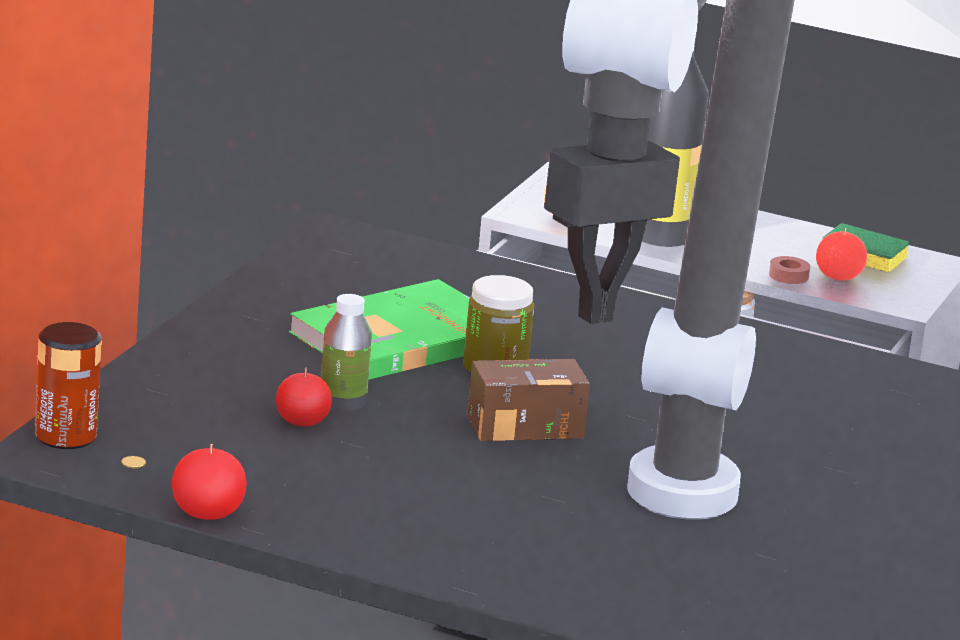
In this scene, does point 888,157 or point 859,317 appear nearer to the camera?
point 859,317

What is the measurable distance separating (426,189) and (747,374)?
3.377m

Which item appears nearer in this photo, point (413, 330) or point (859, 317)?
point (413, 330)

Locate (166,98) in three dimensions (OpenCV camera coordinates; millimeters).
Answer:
(-658, -465, 7387)

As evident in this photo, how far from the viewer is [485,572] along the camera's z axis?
3.559 metres

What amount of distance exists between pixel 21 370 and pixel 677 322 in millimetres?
998

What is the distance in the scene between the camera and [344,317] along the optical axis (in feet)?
12.618

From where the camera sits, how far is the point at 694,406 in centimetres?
367.7

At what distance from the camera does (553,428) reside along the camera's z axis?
3.850 meters

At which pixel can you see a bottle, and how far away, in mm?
[347,354], 3850 mm

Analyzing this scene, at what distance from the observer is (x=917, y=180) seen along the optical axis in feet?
24.047

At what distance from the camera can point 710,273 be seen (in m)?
3.639

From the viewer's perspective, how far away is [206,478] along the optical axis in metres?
3.572

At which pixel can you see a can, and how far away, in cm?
(67, 385), 369.7 cm

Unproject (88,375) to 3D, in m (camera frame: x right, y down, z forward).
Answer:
(-0.412, 0.058, 3.702)

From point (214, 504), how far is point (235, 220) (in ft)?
10.705

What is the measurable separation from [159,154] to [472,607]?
3.711 meters

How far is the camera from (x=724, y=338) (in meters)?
3.650

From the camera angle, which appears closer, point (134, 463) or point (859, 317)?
point (134, 463)
